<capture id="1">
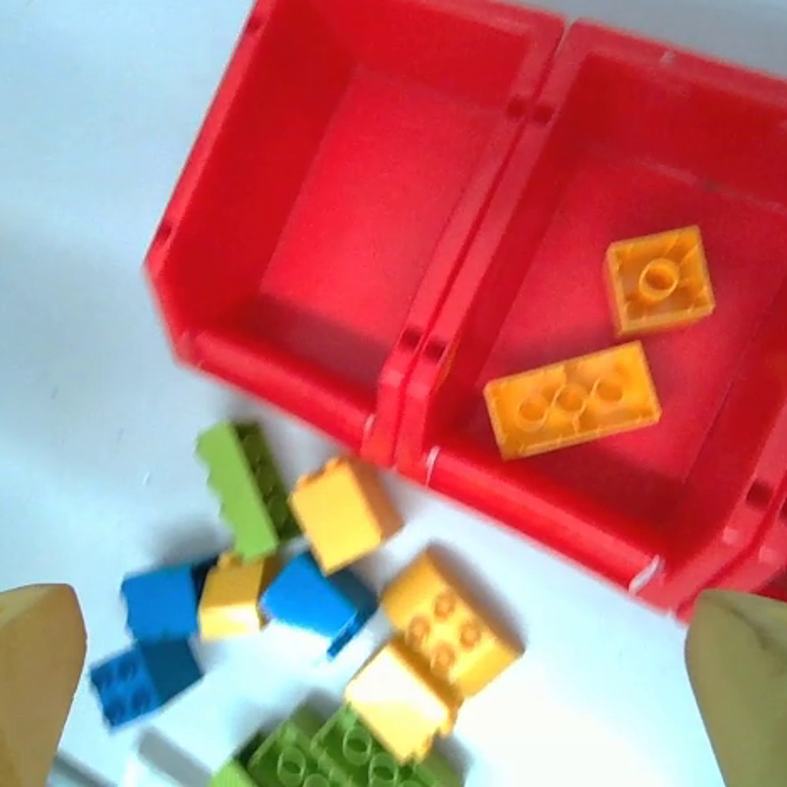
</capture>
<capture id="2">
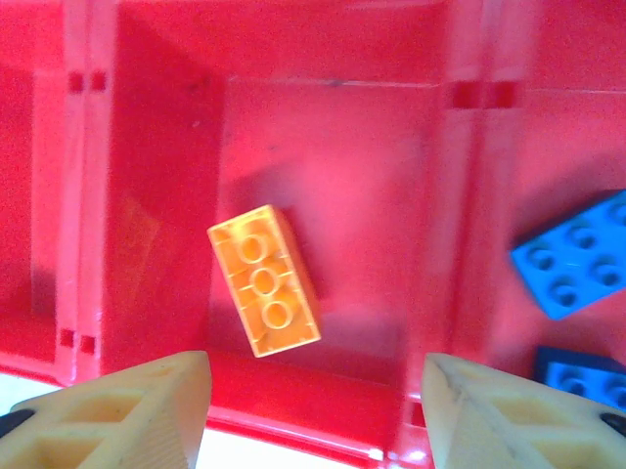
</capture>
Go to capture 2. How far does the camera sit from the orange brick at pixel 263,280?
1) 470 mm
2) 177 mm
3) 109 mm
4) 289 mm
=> 2)
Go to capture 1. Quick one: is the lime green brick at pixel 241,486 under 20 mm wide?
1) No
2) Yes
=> 1)
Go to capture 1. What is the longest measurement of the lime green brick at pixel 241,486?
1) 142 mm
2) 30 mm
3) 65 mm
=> 3)
